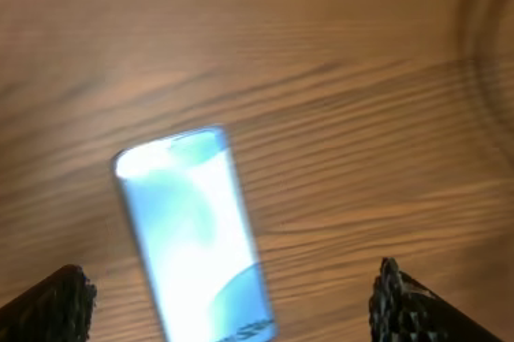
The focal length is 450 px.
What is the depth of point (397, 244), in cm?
36.9
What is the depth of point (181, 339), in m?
0.29
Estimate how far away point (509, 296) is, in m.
0.41
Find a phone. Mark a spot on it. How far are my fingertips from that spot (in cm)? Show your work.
Where the fingertips would meet: at (233, 289), depth: about 9.5 cm
Phone: at (174, 171), depth: about 29.6 cm
Forward = object depth - fingertip depth = 29.6 - 9.5 = 20.1 cm
Right of the fingertips: about -4.1 cm
Down from the fingertips: about -0.8 cm
Straight-line distance = sqrt(forward^2 + right^2 + down^2) = sqrt(20.1^2 + (-4.1)^2 + (-0.8)^2) = 20.5 cm
